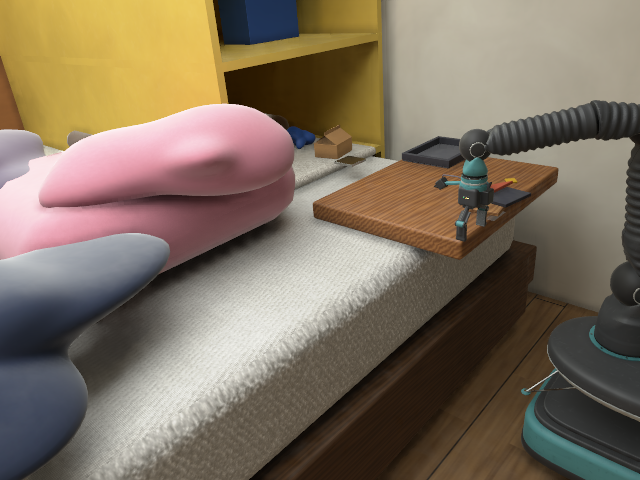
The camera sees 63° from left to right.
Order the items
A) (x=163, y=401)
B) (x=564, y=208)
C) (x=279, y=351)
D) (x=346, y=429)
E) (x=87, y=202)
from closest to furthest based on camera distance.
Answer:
(x=163, y=401) → (x=279, y=351) → (x=87, y=202) → (x=346, y=429) → (x=564, y=208)

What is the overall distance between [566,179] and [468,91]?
1.790ft

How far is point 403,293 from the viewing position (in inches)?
56.90

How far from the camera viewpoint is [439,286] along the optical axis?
63.20 inches

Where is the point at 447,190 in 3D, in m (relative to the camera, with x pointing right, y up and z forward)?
(0.416, 0.162, 1.699)

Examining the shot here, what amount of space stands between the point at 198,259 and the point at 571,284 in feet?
5.286

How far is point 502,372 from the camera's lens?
192.1cm

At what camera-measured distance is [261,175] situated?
1.329 metres

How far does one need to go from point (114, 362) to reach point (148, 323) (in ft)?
0.472

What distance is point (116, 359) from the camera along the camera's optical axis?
1.124 metres

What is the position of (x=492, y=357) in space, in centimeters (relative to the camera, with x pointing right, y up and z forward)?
(66.3, -45.1, 200.0)

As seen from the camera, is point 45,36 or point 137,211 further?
point 45,36

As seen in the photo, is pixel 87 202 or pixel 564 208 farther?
pixel 564 208

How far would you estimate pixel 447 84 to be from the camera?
2.278 m

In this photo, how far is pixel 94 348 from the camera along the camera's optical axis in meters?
1.166

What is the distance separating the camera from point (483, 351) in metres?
1.894

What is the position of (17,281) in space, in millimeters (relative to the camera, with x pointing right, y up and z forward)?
(-531, -73, 914)

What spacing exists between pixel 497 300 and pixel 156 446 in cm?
133.6

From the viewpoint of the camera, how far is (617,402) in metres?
1.270

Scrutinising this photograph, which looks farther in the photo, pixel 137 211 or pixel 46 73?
pixel 46 73

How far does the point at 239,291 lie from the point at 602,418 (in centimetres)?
107.2

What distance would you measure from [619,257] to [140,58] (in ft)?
6.611

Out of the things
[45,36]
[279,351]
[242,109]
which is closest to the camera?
[279,351]
